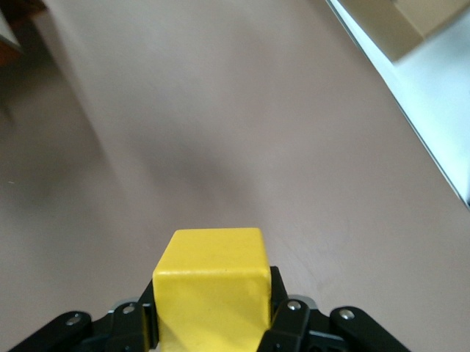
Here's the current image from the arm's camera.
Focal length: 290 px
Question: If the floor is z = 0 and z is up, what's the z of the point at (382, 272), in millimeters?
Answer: 0

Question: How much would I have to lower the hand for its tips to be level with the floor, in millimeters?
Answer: 202

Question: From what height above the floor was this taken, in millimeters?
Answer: 370

